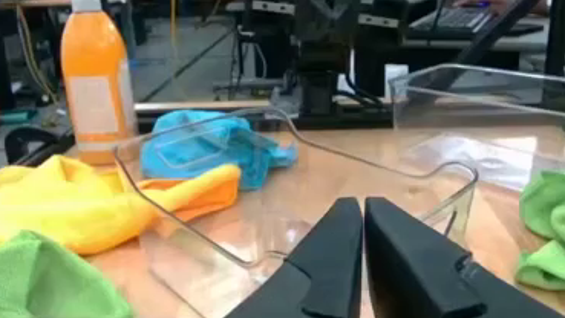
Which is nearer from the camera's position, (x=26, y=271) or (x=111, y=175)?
(x=26, y=271)

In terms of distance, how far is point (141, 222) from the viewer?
0.479 metres

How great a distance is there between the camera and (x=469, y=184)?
53.0 cm

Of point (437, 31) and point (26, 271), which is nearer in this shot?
point (26, 271)

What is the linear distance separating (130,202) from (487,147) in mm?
397

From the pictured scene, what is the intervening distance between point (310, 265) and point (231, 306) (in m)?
0.326

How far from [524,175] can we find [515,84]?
18.1cm

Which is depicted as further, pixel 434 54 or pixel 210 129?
pixel 434 54

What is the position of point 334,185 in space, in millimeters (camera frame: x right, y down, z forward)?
(61, 31, 573)

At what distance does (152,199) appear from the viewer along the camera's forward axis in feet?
1.607

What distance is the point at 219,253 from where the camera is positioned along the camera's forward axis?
1.499 ft

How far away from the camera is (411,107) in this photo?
63.6 centimetres

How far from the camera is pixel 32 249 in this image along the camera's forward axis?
382 millimetres

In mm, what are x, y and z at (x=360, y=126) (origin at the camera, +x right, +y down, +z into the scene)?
(121, -51, 754)

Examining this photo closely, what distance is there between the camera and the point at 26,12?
4.551 m

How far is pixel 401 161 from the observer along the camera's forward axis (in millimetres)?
631

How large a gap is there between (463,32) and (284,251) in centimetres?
82.8

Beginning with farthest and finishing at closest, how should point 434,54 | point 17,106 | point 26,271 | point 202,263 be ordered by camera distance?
point 17,106 → point 434,54 → point 202,263 → point 26,271

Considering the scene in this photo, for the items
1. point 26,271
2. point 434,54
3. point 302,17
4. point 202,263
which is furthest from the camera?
point 434,54

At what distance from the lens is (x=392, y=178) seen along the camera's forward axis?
0.587 metres

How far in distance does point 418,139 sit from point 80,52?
43.8cm

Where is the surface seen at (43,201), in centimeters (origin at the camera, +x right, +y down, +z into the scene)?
(-23.8, 4.2, 51.3)

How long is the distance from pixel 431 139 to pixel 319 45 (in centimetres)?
21.0
